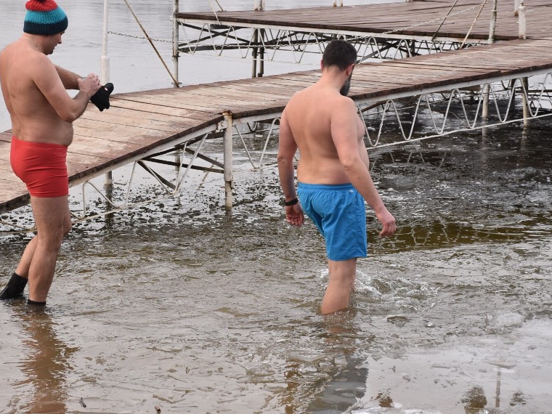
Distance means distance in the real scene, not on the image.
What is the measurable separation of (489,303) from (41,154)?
374 centimetres

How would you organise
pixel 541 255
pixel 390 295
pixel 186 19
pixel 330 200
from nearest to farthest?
pixel 330 200, pixel 390 295, pixel 541 255, pixel 186 19

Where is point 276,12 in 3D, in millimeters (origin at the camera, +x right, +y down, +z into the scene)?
(8, -4371, 36813)

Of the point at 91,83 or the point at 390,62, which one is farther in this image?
the point at 390,62

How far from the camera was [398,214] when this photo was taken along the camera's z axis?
18133mm

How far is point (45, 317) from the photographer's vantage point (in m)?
11.0

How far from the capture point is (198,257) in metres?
14.9

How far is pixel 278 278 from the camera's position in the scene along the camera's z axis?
13.5 metres

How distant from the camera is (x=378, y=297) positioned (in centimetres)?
1243

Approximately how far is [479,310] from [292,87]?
32.6 ft

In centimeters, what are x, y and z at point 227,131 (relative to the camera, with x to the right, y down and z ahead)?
(-52, -81, 1770)

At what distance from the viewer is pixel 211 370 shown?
30.9 ft

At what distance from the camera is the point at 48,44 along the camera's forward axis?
10.4 meters

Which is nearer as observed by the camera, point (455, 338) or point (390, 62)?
point (455, 338)

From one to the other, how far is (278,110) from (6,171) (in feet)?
14.3

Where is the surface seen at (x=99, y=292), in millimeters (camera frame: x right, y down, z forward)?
(-1355, 656, 12578)

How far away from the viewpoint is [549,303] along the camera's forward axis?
40.2ft

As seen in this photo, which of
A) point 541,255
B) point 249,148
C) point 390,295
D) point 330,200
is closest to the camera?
point 330,200

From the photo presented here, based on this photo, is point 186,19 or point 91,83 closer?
point 91,83

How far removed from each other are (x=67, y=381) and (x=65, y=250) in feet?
20.5

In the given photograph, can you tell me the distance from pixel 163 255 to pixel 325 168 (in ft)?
16.2

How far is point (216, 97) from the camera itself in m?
20.0

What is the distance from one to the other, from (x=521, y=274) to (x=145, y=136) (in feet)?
14.7
